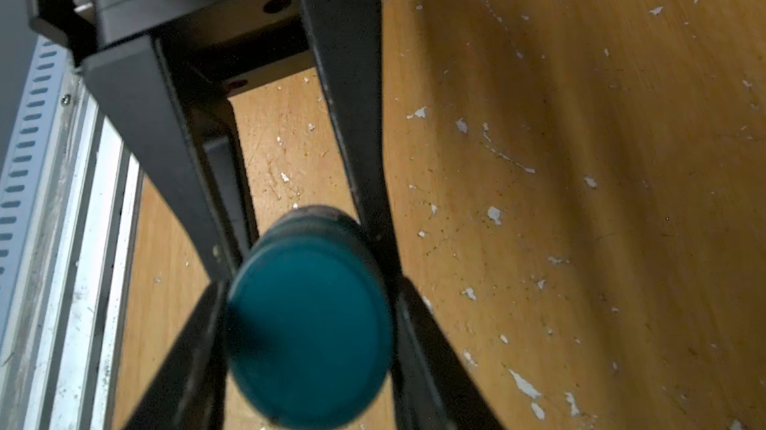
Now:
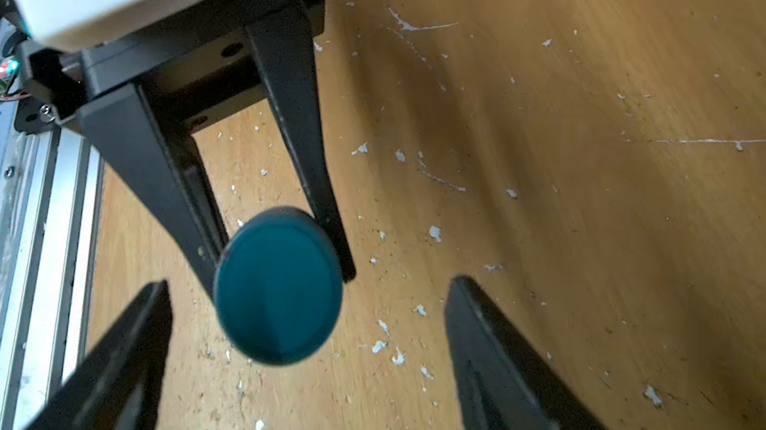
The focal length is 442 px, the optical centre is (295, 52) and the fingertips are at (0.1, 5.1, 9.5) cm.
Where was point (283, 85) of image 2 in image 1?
[337, 55]
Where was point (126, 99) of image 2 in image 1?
[140, 54]
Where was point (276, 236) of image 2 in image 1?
[309, 263]
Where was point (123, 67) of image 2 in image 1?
[141, 13]
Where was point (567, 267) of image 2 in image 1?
[650, 274]
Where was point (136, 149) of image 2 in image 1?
[149, 117]
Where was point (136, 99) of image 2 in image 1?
[151, 56]
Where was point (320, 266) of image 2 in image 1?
[363, 307]
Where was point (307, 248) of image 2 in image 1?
[347, 282]
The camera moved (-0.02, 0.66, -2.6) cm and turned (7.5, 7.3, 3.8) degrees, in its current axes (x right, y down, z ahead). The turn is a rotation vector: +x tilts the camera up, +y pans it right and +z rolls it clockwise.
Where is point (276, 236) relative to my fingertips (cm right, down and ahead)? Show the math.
Match in image 1: (309, 263)
Lens distortion: small
With the camera's turn undone = (309, 263) rotated by (-7.5, -7.3, -3.8) degrees = (269, 340)
Shift in y = 340 − 236 = 104 px
Pixels from centre = 340 − 52 = 288 px
Depth = (focal length × move down − pixels from centre × move ahead) ÷ shift = (442 × 0.66 − 288 × (-2.6)) ÷ 104 = (291.72 − (-748.8)) ÷ 104 = 1040.52 ÷ 104 = 10.0 cm
Right of the camera ≈ -0.4 cm
Down from the camera ≈ 3.9 cm
From the fingertips = (right, down, depth) − fingertips = (-0.4, 3.9, 10.0) − (0.1, 5.1, 9.5) = (-0.5, -1.2, 0.5) cm
Would the fingertips close on that exact spot? maybe
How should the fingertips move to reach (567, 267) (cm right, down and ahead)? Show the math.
Match in image 1: (650, 274)
Lens distortion: small
With the camera's turn undone = (650, 274) rotated by (-7.5, -7.3, -3.8) degrees = (601, 304)
Shift in y = 304 − 267 = 37 px
Pixels from centre = 304 − 52 = 252 px
Depth = (focal length × move down − pixels from centre × move ahead) ÷ shift = (442 × 0.66 − 252 × (-2.6)) ÷ 37 = (291.72 − (-655.2)) ÷ 37 = 946.92 ÷ 37 = 25.6 cm
Right of the camera ≈ 15.7 cm
Down from the camera ≈ 11.6 cm
From the fingertips = (right, down, depth) − fingertips = (15.7, 11.6, 25.6) − (0.1, 5.1, 9.5) = (15.6, 6.5, 16.1) cm
Would the fingertips close on that exact spot? no
